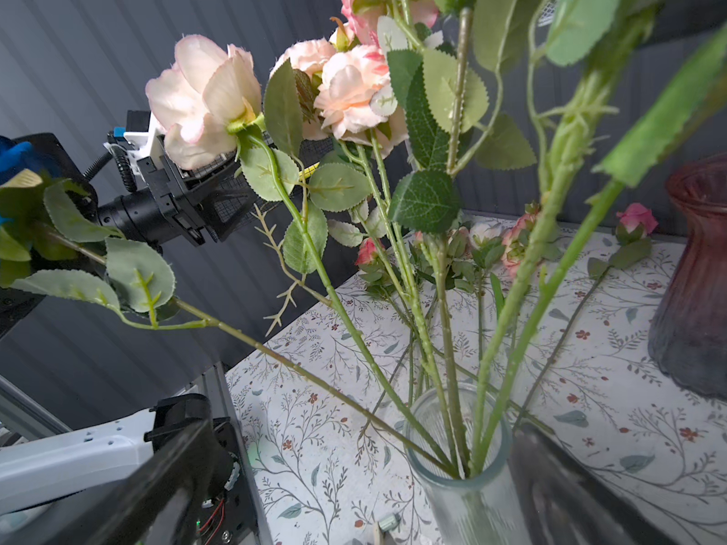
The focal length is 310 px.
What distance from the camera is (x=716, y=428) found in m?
0.304

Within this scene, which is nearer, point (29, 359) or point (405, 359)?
point (405, 359)

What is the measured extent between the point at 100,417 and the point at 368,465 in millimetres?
604

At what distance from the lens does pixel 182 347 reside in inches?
27.31

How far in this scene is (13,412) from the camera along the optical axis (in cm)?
54.9

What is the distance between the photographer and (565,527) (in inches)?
3.13

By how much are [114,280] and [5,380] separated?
658 millimetres

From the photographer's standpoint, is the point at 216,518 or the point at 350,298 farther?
the point at 350,298

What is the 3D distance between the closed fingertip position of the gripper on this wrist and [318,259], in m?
0.124

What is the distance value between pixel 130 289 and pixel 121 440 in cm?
33.0

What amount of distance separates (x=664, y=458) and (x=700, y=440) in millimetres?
39

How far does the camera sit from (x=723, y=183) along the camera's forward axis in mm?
274

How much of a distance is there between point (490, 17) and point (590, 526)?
0.185 meters

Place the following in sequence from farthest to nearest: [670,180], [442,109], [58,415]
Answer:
[58,415], [670,180], [442,109]

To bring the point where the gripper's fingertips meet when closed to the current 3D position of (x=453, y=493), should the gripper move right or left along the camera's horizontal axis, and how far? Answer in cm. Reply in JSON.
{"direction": "right", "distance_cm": 5.2}

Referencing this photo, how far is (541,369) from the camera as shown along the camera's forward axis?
0.416m

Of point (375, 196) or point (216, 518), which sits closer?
point (375, 196)

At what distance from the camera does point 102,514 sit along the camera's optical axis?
61 millimetres

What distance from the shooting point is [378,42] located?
21.2cm

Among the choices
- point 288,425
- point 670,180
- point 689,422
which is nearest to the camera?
point 670,180

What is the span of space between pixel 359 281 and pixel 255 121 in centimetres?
58.1

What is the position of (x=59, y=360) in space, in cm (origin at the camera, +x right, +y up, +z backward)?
(-57.6, -15.6, -58.1)

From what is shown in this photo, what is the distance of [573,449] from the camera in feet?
1.099

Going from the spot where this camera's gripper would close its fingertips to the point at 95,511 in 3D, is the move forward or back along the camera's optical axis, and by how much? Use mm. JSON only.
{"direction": "back", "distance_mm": 34}

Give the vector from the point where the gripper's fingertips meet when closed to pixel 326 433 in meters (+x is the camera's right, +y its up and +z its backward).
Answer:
(-0.055, -0.180, -0.374)

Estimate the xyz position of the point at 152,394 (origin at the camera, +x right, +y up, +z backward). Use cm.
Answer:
(-47.0, -25.3, -68.5)

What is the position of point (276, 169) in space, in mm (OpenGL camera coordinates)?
(-62, 69, -215)
